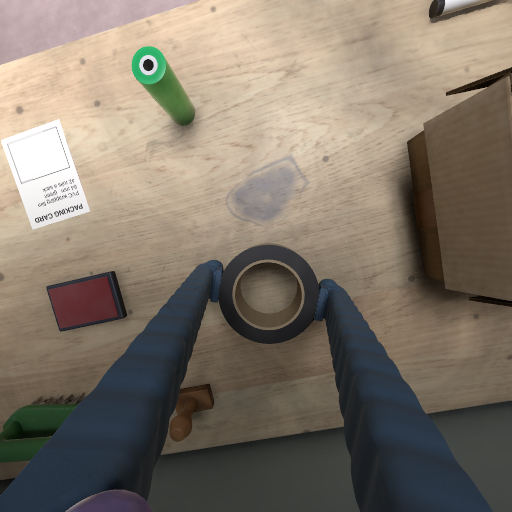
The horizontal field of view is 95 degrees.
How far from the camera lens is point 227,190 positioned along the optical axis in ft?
1.12

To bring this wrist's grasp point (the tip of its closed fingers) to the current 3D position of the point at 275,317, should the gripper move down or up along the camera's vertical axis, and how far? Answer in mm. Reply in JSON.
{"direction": "down", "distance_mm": 37}

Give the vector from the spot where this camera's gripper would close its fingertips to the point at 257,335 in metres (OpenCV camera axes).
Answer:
(-0.014, 0.051, -0.027)

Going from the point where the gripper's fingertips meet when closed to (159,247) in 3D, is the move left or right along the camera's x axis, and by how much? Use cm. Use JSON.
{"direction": "left", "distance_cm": 16.2}

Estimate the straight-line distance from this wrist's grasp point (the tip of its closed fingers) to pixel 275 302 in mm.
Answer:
61

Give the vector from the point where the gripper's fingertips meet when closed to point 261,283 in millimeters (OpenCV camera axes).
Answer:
(-8, 0, 51)

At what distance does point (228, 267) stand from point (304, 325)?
0.11 m

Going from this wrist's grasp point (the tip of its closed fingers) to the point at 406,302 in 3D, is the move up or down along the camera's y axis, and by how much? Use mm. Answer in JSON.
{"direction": "down", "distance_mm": 26}

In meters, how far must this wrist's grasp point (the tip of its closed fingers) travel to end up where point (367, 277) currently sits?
0.15

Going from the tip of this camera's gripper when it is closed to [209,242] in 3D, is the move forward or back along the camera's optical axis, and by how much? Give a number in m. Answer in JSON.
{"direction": "forward", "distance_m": 0.050}

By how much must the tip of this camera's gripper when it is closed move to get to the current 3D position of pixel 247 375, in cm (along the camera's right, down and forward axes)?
(-2.9, 14.5, 6.7)

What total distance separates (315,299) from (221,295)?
0.351 ft

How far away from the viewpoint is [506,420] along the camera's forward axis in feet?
1.05

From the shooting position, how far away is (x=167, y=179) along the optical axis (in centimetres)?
34.5

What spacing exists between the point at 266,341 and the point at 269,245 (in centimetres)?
11.1

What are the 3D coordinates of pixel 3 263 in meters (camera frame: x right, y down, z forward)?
(-0.403, 0.012, 0.375)

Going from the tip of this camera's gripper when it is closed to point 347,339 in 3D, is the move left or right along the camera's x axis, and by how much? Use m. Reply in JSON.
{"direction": "right", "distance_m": 0.038}

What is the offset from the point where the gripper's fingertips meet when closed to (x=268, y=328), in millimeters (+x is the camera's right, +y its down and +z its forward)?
(-2, 42, -29)

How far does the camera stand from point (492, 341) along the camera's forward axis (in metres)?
0.34

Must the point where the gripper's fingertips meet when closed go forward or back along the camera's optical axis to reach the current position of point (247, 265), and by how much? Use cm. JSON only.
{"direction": "back", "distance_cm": 3.4}
